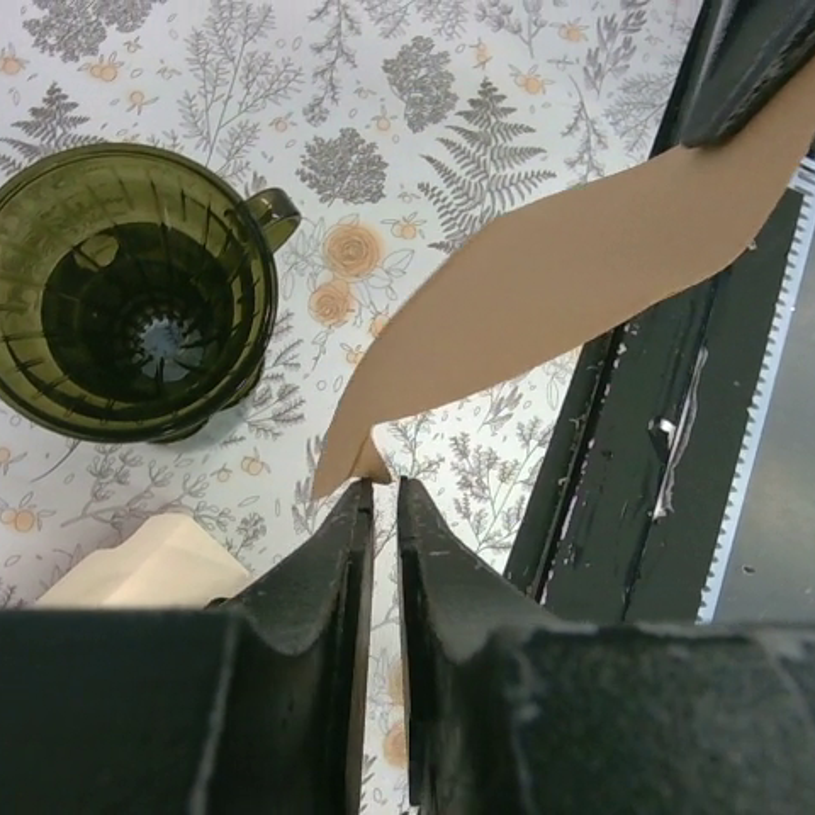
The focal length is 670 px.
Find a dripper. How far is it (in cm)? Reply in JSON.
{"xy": [119, 313], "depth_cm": 28.9}
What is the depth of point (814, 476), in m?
0.502
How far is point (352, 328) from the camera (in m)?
0.454
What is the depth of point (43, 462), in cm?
40.8
